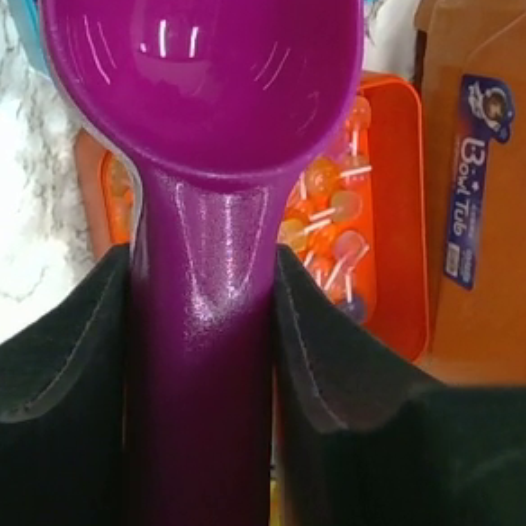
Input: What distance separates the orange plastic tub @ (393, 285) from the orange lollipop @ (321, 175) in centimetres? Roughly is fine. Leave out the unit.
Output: 9
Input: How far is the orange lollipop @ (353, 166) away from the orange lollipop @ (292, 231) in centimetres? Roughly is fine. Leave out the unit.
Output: 6
